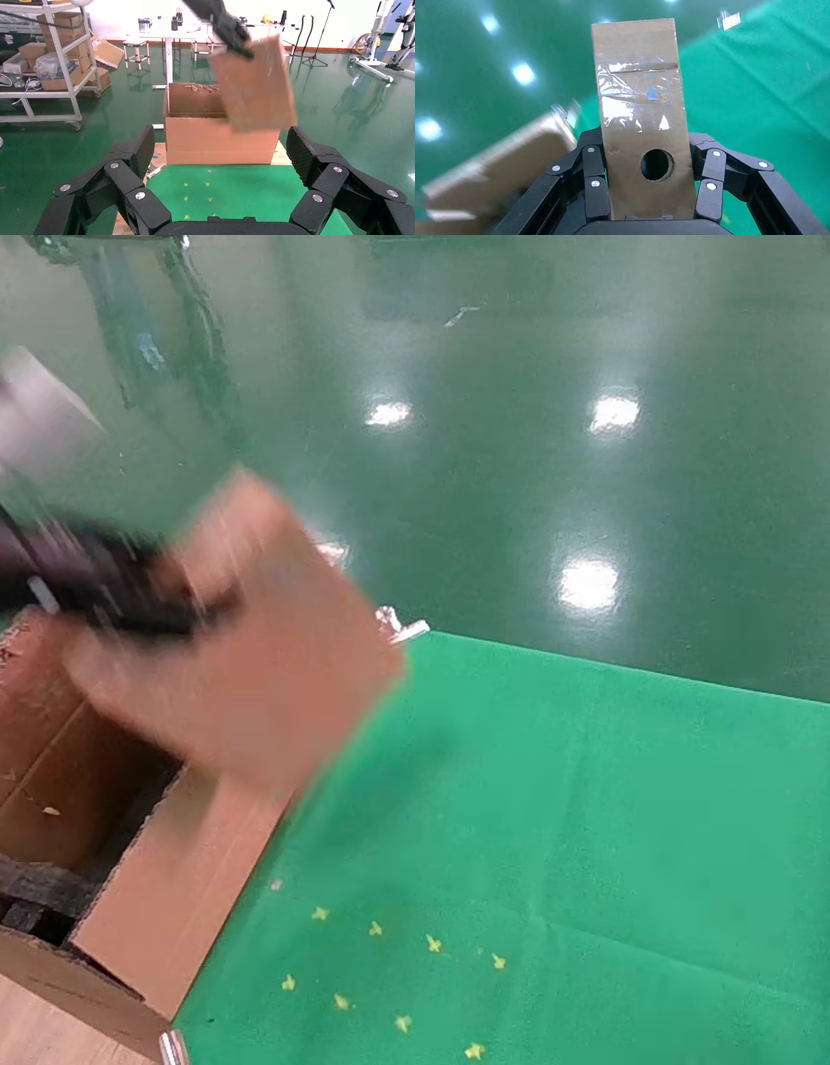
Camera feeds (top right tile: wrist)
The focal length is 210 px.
Q: Quick one: depth of the surface at (470, 57)?
A: 26.2 in
Q: Relative to the surface at (725, 222), how far back does the surface at (439, 81) sit?
A: 5.4 in
Q: Is the surface at (448, 81) out past 40 in from the camera?
A: nope
Q: Please determine how far apart the surface at (470, 57) and the surface at (439, 81) are.
A: 4.4 in
Q: Checking: how far is the surface at (416, 76) from my camera right now?
A: 25.2 in
Q: Which of the two, the surface at (734, 97) or the surface at (523, 177), is further from the camera?
A: the surface at (734, 97)
